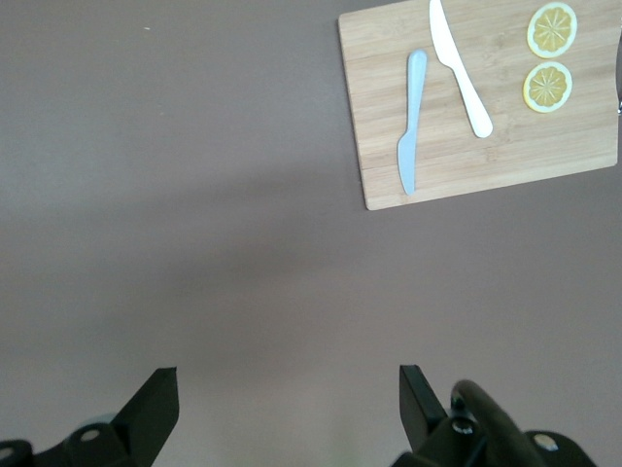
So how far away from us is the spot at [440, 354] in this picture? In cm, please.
56.7 cm
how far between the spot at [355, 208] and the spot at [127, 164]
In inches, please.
12.1 in
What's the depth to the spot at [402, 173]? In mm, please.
488 mm
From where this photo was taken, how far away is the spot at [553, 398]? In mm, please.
588 mm
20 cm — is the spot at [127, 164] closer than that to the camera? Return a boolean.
false
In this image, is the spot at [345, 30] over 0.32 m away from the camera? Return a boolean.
true
